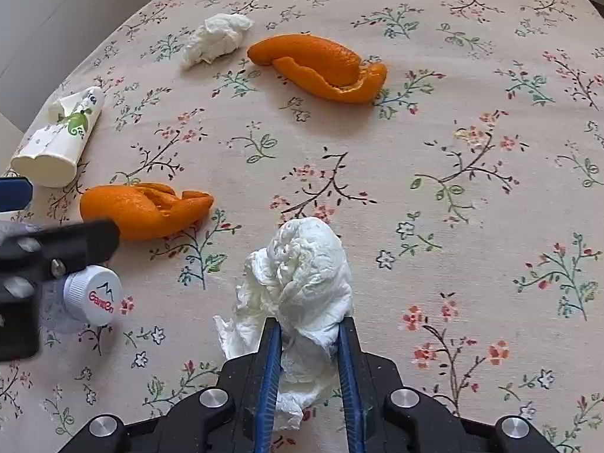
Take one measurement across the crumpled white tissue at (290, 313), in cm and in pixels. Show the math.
Real span ≈ 5.8 cm
Edges: (253, 252), (336, 387)
Span in the image = √((336 − 253)² + (387 − 252)²) = 158 px
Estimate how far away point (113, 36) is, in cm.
31.1
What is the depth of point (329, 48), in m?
0.21
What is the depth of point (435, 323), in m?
0.16
